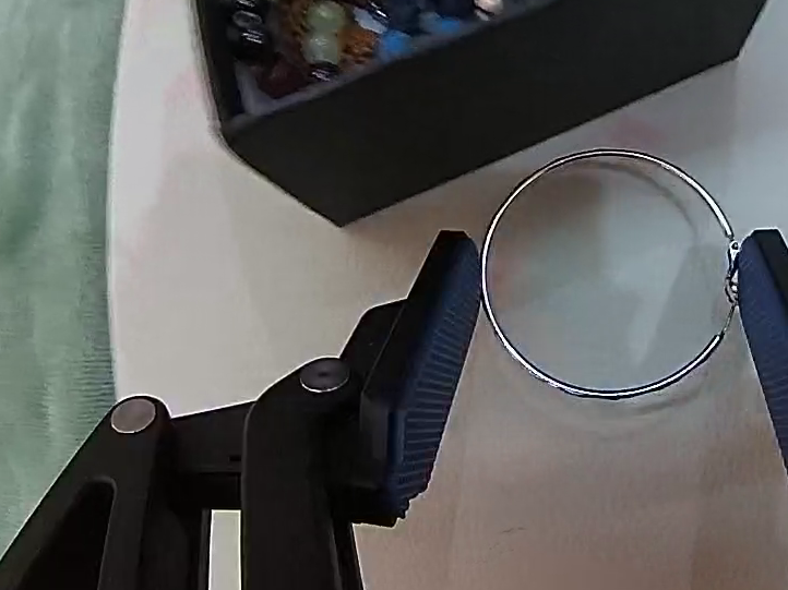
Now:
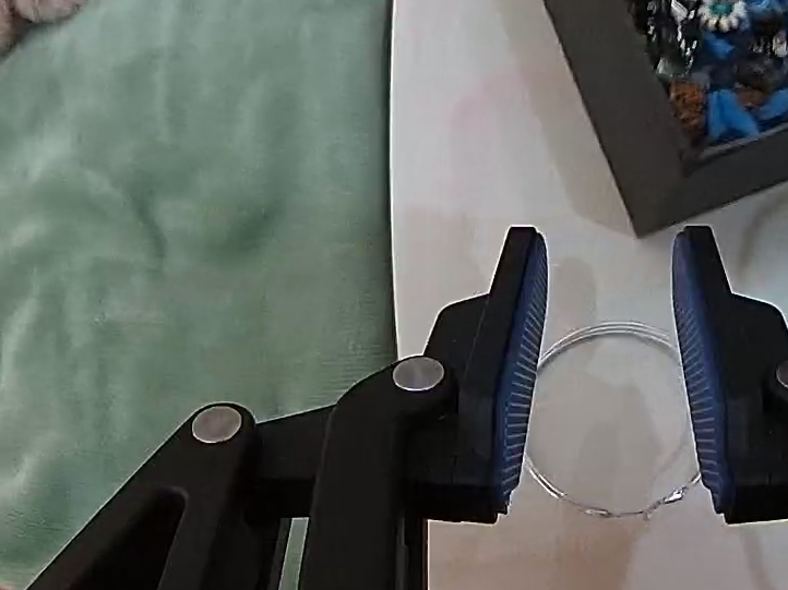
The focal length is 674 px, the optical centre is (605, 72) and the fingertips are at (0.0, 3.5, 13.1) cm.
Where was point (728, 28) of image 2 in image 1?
out of view
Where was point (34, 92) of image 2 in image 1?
out of view
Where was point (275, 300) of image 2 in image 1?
[36, 300]
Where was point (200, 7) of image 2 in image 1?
out of view
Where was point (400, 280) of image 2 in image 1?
[114, 277]
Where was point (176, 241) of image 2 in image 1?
out of view
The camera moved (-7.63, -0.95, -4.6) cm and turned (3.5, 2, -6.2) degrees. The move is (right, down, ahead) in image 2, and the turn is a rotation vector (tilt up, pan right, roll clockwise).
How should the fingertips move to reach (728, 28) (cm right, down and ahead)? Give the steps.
Same point in image 1: out of view, so can't triangulate
Depth by eye ≈ 18.6 cm
Right of the camera = (x - centre x) × depth / focal length = (728 - 605) × 18.6 / 674 = 3.4 cm
Down from the camera = (y - centre y) × depth / focal length = (28 - 72) × 18.6 / 674 = -1.2 cm
From the fingertips = (right, down, depth) - fingertips = (3.4, -1.2, 18.6) - (0.0, 3.5, 13.1) = (3.4, -4.7, 5.5) cm
If I closed now, would that point be between the fingertips? no
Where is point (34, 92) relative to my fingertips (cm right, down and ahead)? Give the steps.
Same point in image 1: out of view, so can't triangulate
Depth by eye ≈ 17.4 cm
Right of the camera ≈ -20.2 cm
Down from the camera ≈ 0.7 cm
From the fingertips = (right, down, depth) - fingertips = (-20.2, 0.7, 17.4) - (0.0, 3.5, 13.1) = (-20.2, -2.8, 4.3) cm
If I closed now, would that point be between the fingertips? no
